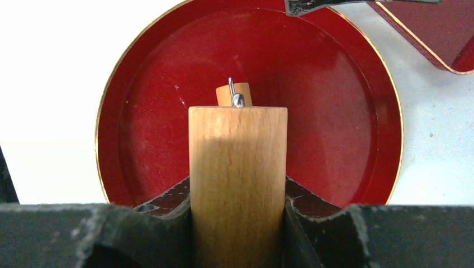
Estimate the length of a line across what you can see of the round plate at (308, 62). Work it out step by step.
True size ≈ 28.6 cm
Edges: (102, 103), (398, 103)
Apparent size = 398 - 102 = 296 px
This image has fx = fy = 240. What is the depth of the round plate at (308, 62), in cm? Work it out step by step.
Distance = focal length · true size / apparent size = 240 · 28.6 / 296 = 23.2 cm
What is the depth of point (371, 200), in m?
0.26
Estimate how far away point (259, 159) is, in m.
0.08
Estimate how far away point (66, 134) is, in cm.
23.8
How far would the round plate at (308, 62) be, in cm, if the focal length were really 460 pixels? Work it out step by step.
Distance = focal length · true size / apparent size = 460 · 28.6 / 296 = 44.4 cm
